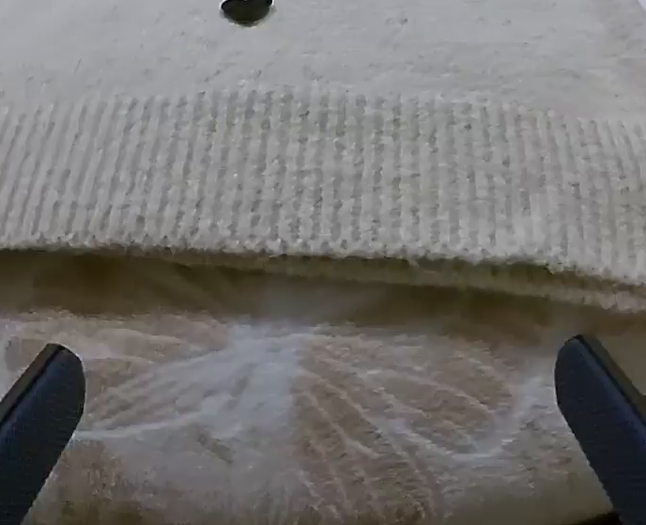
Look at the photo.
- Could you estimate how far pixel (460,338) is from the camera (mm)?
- That's 144 mm.
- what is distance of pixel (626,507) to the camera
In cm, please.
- Pixel (626,507) sits about 8.1 cm away.
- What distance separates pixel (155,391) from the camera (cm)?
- The camera is 13.5 cm from pixel (155,391).
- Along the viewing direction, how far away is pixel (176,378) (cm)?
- The camera is 13.7 cm from pixel (176,378).
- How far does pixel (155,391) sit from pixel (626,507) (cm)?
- 10.6 cm or so.
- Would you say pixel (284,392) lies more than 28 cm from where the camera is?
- No
